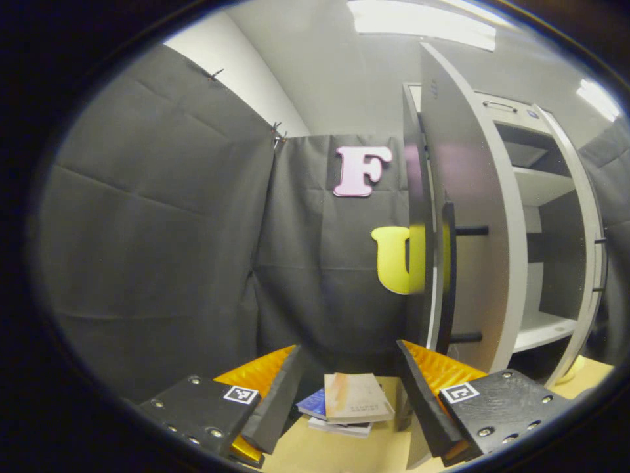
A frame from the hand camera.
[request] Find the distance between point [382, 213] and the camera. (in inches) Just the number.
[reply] 24.6
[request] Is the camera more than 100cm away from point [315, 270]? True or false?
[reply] false
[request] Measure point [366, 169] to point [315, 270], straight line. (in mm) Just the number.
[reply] 416
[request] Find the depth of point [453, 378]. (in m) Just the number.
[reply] 0.062
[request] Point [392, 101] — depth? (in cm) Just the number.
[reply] 110.8
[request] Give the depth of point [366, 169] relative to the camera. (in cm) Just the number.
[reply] 65.7
